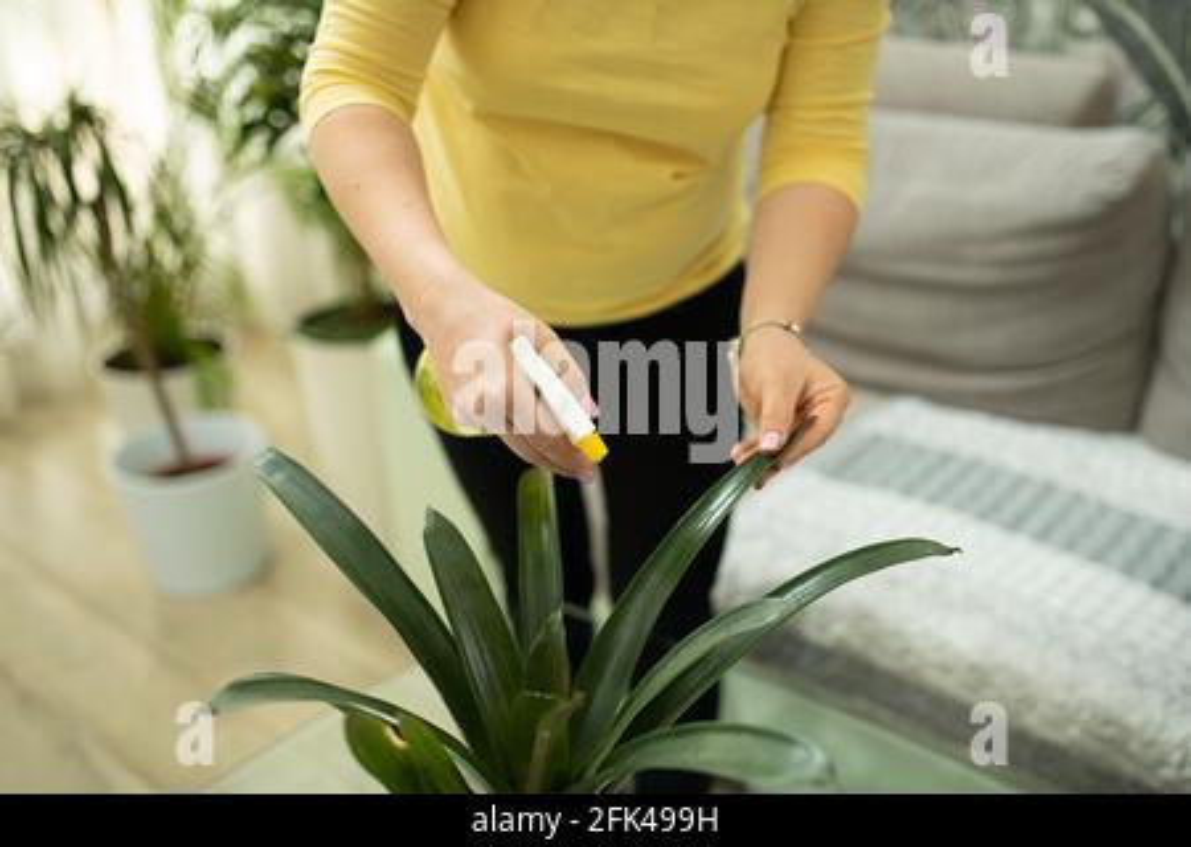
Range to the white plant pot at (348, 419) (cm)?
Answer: approx. 312.9 cm
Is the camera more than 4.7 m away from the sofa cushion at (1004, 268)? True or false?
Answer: false
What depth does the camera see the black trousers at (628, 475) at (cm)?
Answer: approx. 196.9 cm
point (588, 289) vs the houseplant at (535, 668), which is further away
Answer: point (588, 289)
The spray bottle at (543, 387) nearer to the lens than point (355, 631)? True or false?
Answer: true
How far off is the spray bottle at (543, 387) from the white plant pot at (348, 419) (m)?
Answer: approx. 1.733 m
